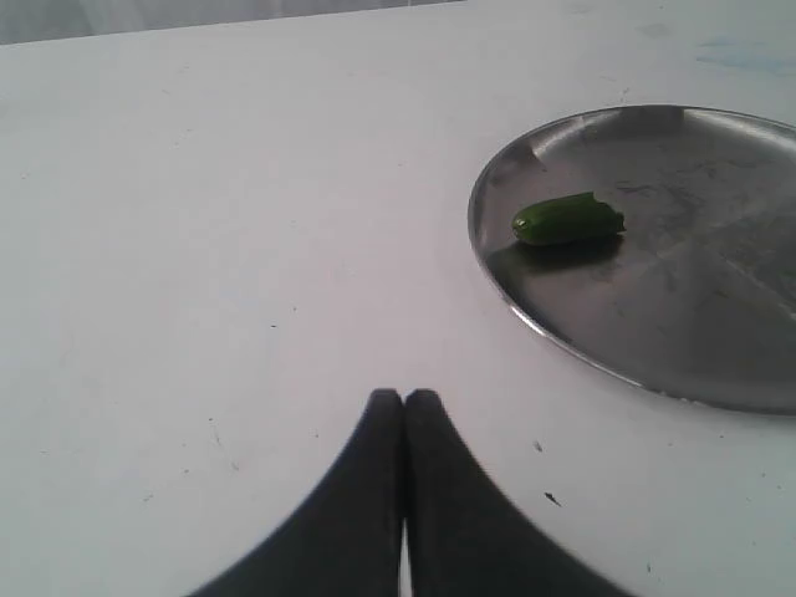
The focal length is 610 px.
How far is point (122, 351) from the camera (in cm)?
30.7
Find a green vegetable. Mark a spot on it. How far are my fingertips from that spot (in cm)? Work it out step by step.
Where the fingertips would meet: pixel (404, 433), depth ~ 12.0 cm
Green vegetable: pixel (570, 218), depth ~ 34.1 cm
Ahead = object depth - fingertip depth = 34.1 - 12.0 = 22.1 cm
Right of the fingertips ~ 9.5 cm
Down from the fingertips ~ -6.1 cm
Distance = sqrt(ahead**2 + right**2 + down**2) = sqrt(22.1**2 + 9.5**2 + (-6.1)**2) = 24.8 cm
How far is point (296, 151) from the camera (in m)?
0.456
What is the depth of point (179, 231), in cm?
38.3
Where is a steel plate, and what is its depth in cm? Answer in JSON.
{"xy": [678, 305], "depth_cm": 31.1}
